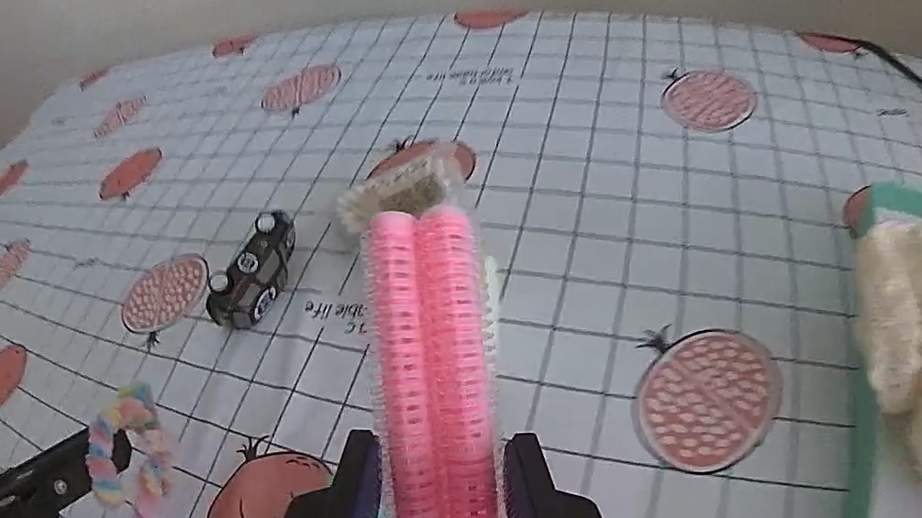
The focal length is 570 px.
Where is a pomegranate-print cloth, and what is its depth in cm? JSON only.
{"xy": [610, 222], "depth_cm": 28.9}
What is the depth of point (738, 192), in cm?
27.9
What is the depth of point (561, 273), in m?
0.277
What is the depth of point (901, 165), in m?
0.259
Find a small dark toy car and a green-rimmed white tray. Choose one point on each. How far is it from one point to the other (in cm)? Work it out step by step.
Small dark toy car: pixel (252, 272), depth ~ 29.4 cm
Green-rimmed white tray: pixel (885, 203), depth ~ 22.2 cm
Difference across the image ~ 33.5 cm
Depth difference = 29.4 - 22.2 = 7.2 cm
Distance = sqrt(difference across the image**2 + depth difference**2) = sqrt(33.5**2 + 7.2**2) = 34.3 cm
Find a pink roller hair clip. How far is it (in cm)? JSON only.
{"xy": [438, 387], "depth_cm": 11.7}
